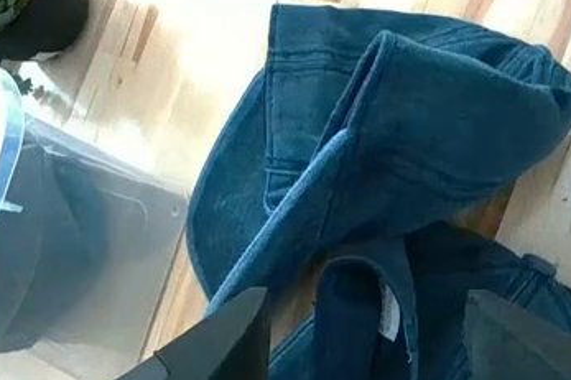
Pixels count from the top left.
(1) find the forward offset of the fabric located at column 407, row 107 from the fingertips along the approach axis
I need it in mm. No need to be exact.
Solution: 88 mm
(2) Test item: indicate whether the fabric located at column 407, row 107 is located left or right of the gripper.
Solution: right
(3) From the wrist camera's point of view, how high or low is the fabric located at column 407, row 107 relative to the gripper's aim in mm? No need to be exact.
Solution: 31 mm up
